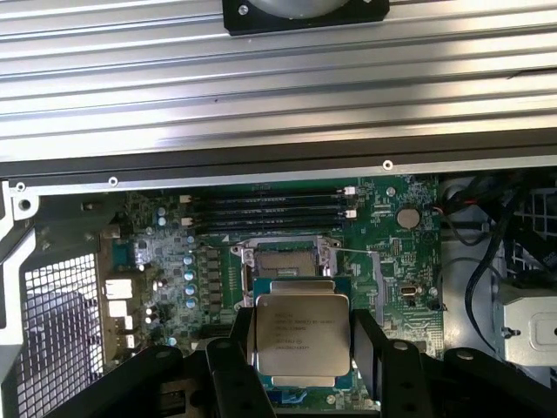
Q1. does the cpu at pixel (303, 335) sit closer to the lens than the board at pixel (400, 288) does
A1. yes

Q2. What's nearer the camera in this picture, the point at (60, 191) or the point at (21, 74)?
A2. the point at (60, 191)

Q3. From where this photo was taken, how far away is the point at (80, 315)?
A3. approximately 10.6 in

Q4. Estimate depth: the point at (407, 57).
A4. approximately 13.3 in

